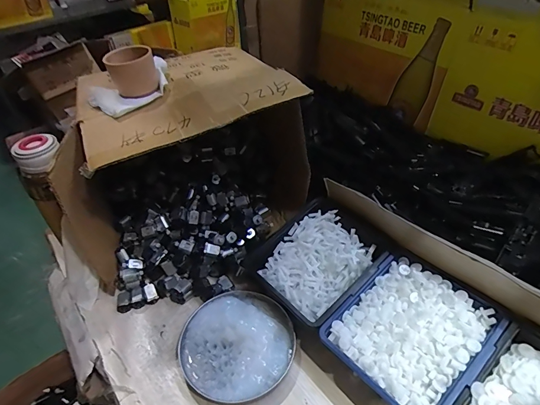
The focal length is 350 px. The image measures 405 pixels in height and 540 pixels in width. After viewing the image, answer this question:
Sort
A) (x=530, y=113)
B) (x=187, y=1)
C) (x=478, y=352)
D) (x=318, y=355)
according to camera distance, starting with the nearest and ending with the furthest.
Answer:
(x=478, y=352) → (x=318, y=355) → (x=530, y=113) → (x=187, y=1)

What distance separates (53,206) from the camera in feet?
1.495

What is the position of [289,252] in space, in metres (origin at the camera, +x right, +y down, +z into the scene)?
(0.028, 0.072, 0.511)

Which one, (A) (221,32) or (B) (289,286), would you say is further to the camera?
(A) (221,32)

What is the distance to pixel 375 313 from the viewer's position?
0.422 m

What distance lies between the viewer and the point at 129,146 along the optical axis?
0.418 m

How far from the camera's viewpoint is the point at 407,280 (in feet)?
1.432

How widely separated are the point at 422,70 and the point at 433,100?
0.055 meters

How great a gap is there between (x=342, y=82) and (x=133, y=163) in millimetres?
455

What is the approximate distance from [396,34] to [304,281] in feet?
1.529

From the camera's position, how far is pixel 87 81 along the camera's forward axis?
57.4 cm

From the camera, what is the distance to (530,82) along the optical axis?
503 mm

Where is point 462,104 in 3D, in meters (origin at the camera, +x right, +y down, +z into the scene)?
(0.316, -0.161, 0.584)

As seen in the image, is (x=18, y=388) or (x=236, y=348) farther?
(x=18, y=388)

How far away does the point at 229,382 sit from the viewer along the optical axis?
0.423 meters

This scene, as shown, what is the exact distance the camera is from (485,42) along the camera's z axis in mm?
530

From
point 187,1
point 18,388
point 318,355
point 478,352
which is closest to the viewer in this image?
point 478,352

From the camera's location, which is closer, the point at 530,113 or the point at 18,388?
the point at 530,113

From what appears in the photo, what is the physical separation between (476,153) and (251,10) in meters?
0.456

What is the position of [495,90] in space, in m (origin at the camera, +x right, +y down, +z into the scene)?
(0.344, -0.170, 0.540)

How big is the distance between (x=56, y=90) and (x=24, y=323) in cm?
134.4

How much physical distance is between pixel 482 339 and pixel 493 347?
0.037ft

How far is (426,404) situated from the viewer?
1.161 feet
